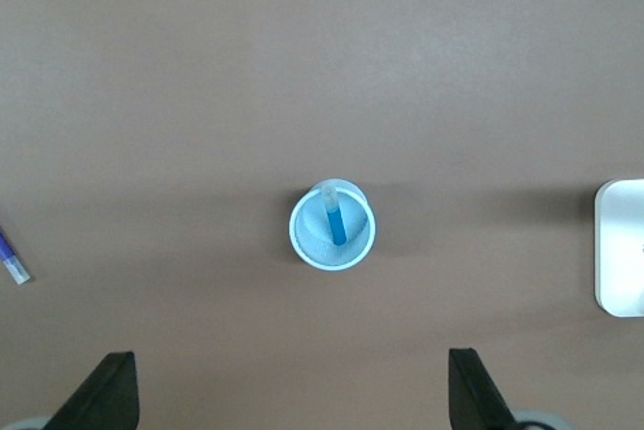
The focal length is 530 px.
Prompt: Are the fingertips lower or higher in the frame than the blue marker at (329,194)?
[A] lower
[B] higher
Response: [A]

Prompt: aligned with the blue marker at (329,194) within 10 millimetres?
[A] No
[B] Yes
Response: [A]

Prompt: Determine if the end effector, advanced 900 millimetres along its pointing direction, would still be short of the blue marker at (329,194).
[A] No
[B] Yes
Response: [A]

